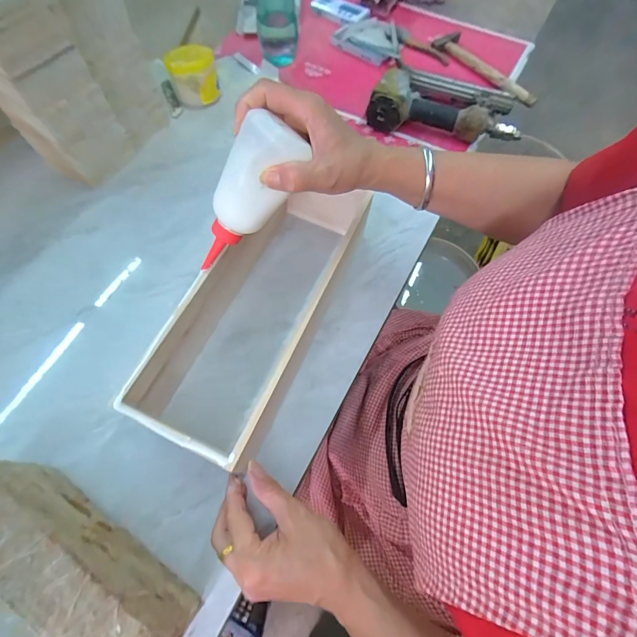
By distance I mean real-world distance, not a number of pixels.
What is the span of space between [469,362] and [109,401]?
1.250 ft

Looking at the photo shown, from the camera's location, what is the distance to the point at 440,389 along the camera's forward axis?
0.731 feet

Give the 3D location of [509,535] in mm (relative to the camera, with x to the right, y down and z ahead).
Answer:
(85, 97, 153)

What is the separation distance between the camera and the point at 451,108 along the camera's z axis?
586mm

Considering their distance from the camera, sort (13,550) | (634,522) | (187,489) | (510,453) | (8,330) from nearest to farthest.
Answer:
(634,522) → (510,453) → (13,550) → (187,489) → (8,330)

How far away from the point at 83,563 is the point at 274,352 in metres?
0.247

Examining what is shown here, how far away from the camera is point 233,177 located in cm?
29.3

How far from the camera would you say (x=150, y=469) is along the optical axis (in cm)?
36.1

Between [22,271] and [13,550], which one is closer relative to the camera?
[13,550]

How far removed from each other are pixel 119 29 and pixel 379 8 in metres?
0.605

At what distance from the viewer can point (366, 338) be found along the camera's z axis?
0.431 meters

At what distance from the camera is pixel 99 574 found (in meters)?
0.245

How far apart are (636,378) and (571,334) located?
0.038 m

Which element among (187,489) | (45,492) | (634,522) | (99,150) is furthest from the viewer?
(99,150)

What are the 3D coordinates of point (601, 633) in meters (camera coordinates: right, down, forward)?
(0.098, 0.109, 0.118)

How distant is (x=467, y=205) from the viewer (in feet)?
1.122

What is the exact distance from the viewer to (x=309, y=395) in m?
0.396

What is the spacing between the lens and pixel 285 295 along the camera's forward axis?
17.65 inches

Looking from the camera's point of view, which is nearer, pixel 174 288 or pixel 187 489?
pixel 187 489

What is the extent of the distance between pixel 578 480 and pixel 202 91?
2.221 feet

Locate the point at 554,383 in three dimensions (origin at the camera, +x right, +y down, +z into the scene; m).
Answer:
(0.119, 0.033, 0.173)

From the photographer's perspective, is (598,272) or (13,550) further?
(13,550)

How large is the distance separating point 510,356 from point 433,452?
2.84 inches
